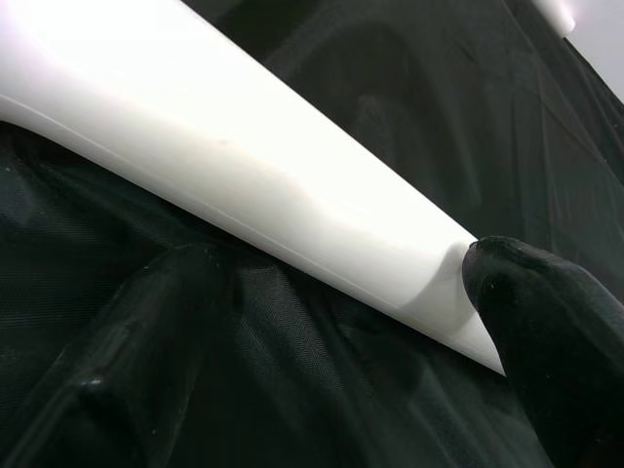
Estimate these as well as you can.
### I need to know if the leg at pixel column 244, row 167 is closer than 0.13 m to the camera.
yes

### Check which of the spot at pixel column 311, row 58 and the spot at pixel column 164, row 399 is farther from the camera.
the spot at pixel column 311, row 58

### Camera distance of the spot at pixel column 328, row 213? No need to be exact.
0.09 m

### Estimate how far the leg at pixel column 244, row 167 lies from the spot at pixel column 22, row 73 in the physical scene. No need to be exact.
0.04 m

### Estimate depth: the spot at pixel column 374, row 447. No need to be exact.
0.11 m

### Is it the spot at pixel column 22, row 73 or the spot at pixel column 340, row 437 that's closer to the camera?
the spot at pixel column 22, row 73

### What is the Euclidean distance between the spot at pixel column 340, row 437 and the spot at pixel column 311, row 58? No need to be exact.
0.12 m

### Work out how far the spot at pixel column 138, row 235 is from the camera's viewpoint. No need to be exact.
0.09 m

